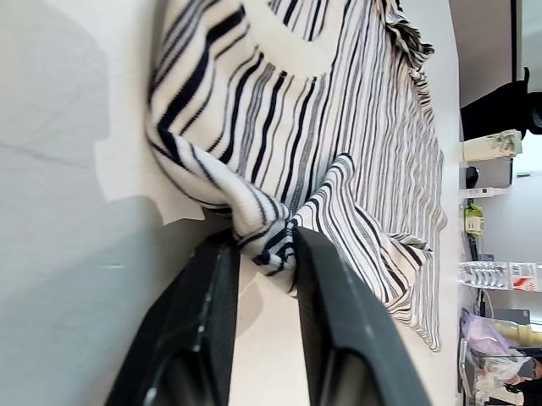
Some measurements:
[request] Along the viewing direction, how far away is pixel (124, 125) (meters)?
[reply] 0.074
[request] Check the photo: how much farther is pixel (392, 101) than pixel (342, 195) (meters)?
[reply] 0.107
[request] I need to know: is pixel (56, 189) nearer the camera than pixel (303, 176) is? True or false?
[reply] true
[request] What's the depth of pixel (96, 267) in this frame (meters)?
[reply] 0.069
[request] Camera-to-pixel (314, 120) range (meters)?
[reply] 0.142
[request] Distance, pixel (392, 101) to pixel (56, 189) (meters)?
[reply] 0.290
